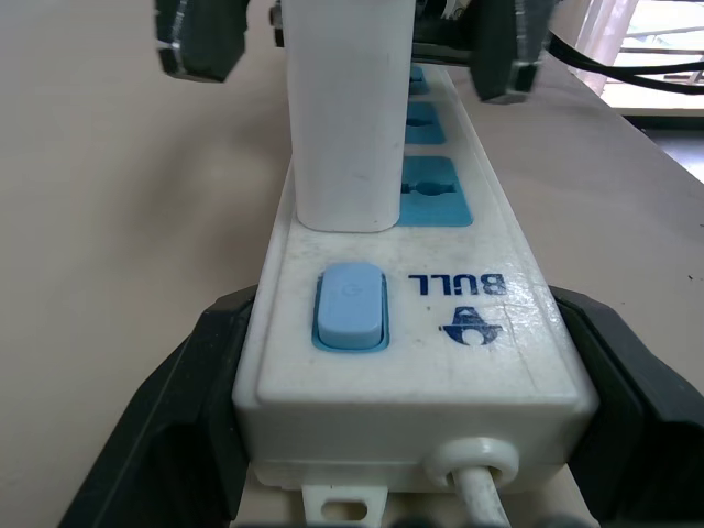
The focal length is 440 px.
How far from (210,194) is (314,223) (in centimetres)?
8.0

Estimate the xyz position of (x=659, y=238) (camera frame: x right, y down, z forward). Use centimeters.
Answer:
(11.0, -1.0, 15.4)

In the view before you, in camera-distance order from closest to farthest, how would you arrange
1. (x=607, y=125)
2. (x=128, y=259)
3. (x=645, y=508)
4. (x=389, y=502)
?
(x=645, y=508) < (x=389, y=502) < (x=128, y=259) < (x=607, y=125)

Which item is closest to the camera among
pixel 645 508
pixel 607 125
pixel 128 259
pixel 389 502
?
pixel 645 508

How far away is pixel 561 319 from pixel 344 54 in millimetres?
59

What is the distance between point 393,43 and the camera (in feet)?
0.232

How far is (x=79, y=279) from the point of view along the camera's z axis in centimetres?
12.2

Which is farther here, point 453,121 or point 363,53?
point 453,121

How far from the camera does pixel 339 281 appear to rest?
0.078 meters

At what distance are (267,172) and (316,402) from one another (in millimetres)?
123

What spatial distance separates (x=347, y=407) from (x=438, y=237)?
4.3 centimetres

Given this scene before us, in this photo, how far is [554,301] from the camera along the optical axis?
0.080 m

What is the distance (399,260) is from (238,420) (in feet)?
0.138

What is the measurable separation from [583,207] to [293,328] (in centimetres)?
14.0

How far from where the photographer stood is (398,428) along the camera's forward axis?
0.068 meters

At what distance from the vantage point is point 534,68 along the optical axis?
0.255 feet

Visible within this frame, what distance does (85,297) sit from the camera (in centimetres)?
11.7

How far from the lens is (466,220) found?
0.317 feet

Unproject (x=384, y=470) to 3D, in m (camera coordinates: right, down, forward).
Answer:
(0.006, 0.036, 0.076)

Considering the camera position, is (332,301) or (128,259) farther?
(128,259)

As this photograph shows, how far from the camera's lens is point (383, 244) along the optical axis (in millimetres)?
90

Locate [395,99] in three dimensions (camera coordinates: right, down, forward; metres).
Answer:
(0.008, -0.030, 0.078)
